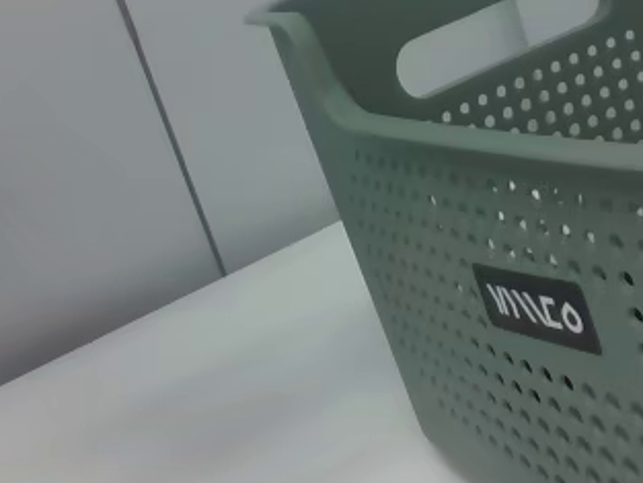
Operator: Check whether the distance from the camera to pixel (128, 64) exceeds 130 centimetres.
Robot: no
Operator: Check whether the distance from the camera to pixel (561, 393) exceeds 20 centimetres.
Robot: yes
Operator: Check whether the distance from the camera to pixel (167, 449) exceeds 110 centimetres.
Robot: no
Operator: Check whether the distance from the camera to pixel (331, 370) exceeds 37 centimetres.
Robot: yes
Operator: Check whether the distance from the camera to pixel (543, 165) exceeds 20 centimetres.
Robot: yes
Operator: Check whether the distance from the camera to pixel (537, 350) exceeds 50 centimetres.
Robot: no
